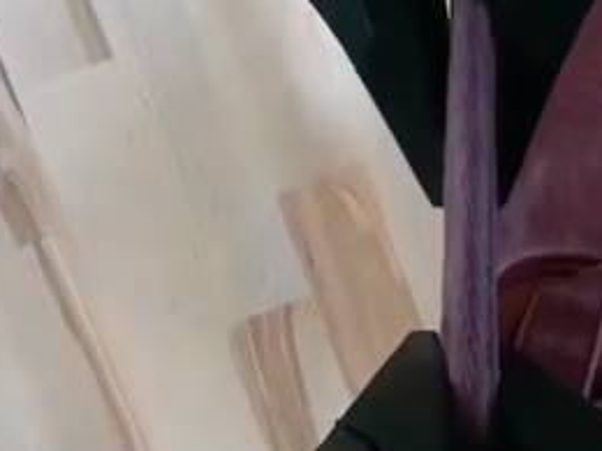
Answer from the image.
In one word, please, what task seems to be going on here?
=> Grasping
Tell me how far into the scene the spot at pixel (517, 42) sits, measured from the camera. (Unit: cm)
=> Around 10.0 centimetres.
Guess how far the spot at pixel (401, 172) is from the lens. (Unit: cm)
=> Its depth is about 34.8 centimetres.
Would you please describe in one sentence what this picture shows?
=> A close-up view shows a thin purple strip between black gripper jaws above a pale wooden surface with darker patches, with a dark red object at the right edge.
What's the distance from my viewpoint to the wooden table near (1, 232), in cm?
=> Roughly 33.5 centimetres.
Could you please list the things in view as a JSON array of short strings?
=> ["light wooden surface", "black gripper jaws", "thin purple strip", "dark red object"]
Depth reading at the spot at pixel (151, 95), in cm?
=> About 34.0 centimetres.
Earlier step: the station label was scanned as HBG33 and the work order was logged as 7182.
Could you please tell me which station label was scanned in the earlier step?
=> Station label HBG33
